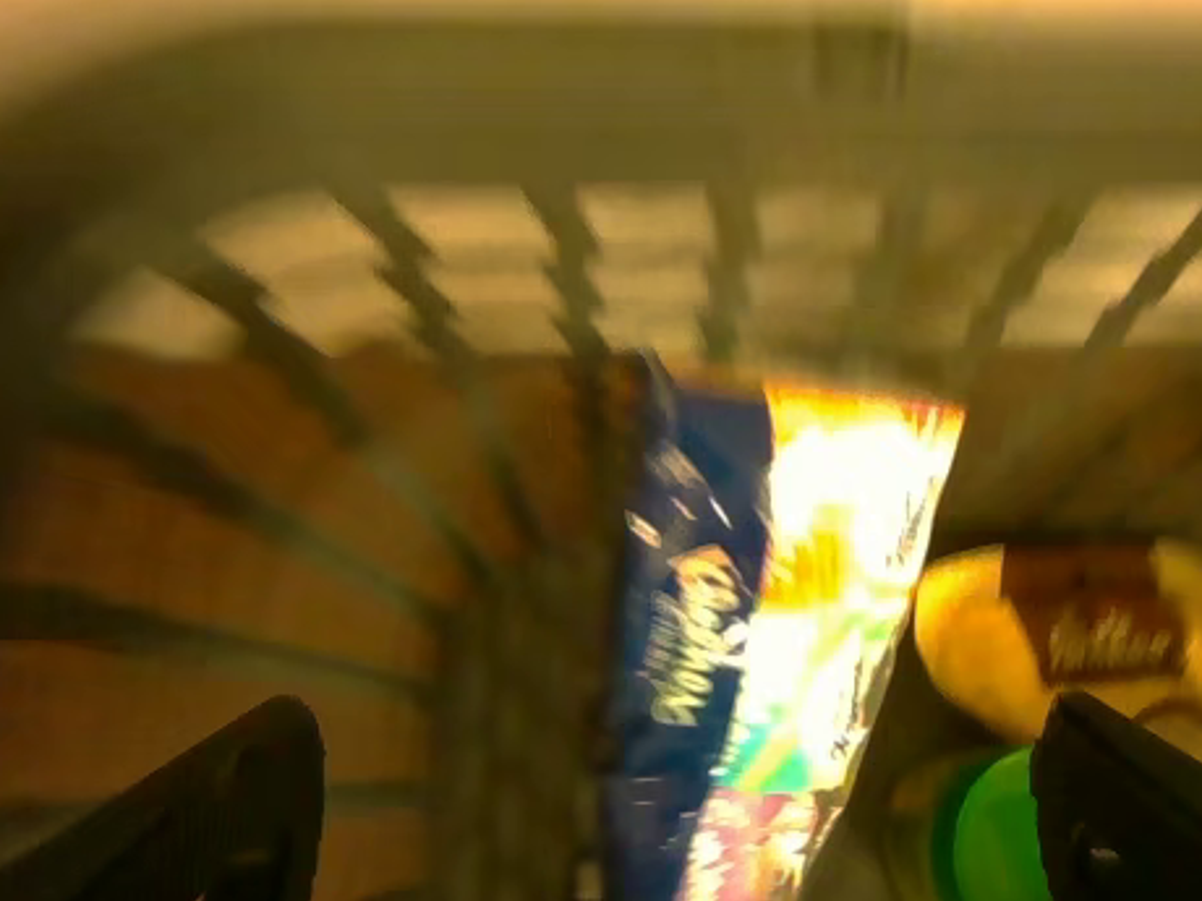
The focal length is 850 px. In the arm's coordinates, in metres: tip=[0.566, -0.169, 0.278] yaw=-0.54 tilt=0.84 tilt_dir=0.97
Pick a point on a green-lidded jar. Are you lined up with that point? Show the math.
Green-lidded jar: pixel (960, 844)
Where the gripper would land if lowered vertically: (670, 767)
Offset right in the image ≈ 0.090 m
Offset up in the image ≈ -0.021 m
Image right, in the arm's axes = (cos(yaw), sin(yaw)) = (cos(-0.54), sin(-0.54)) = (0.858, -0.514)
Image up, in the arm's axes = (-sin(yaw), cos(yaw)) = (0.514, 0.858)
Move = offset right × image right + offset up × image up = 0.090 × (0.858, -0.514) + (-0.021) × (0.514, 0.858) = (0.066, -0.064) m
New position = tip + move = (0.566, -0.169) + (0.066, -0.064) = (0.632, -0.233) m
Length of the move = √(0.066² + (-0.064)²) = 0.092 m
Lined up (within 0.02 m)? 0.092 ≥ 0.02, so no
